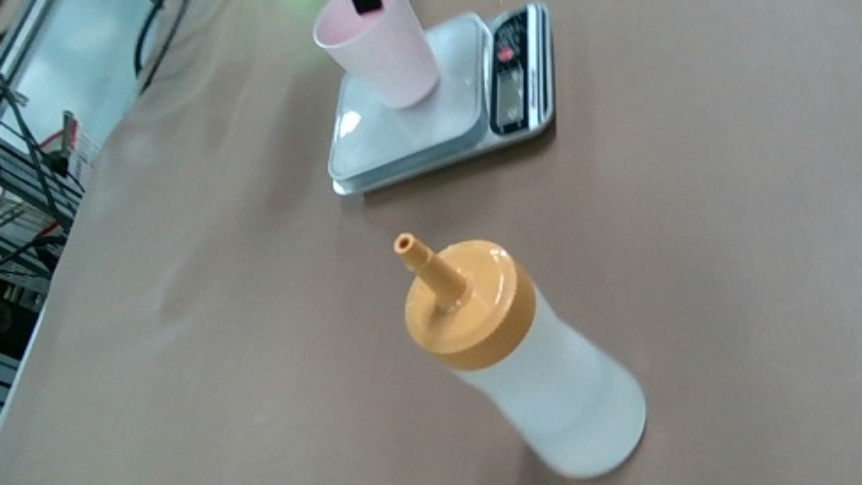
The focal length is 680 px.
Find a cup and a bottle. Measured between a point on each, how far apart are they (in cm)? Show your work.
Cup: pixel (381, 46), depth ≈ 50.8 cm
Bottle: pixel (480, 314), depth ≈ 26.7 cm
Difference across the image ≈ 20.7 cm
Depth difference = 50.8 - 26.7 = 24.1 cm
Distance = sqrt(difference across the image^2 + depth difference^2) = sqrt(20.7^2 + 24.1^2) = 31.8 cm
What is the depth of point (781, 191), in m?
0.407
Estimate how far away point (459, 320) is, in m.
0.270
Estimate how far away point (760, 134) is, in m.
0.433
